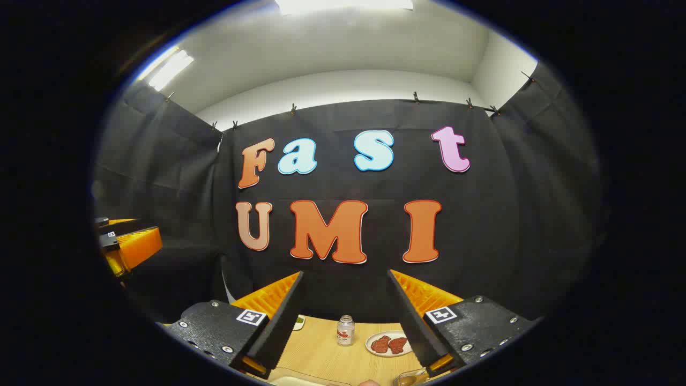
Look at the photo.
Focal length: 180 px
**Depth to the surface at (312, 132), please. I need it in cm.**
approx. 82.7 cm

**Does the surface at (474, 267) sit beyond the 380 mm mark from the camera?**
yes

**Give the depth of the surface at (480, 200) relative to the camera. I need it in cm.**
approx. 60.3 cm

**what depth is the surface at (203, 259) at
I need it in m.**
approx. 0.648 m

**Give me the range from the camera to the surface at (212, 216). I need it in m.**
approx. 0.771 m

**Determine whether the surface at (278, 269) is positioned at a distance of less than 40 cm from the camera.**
no

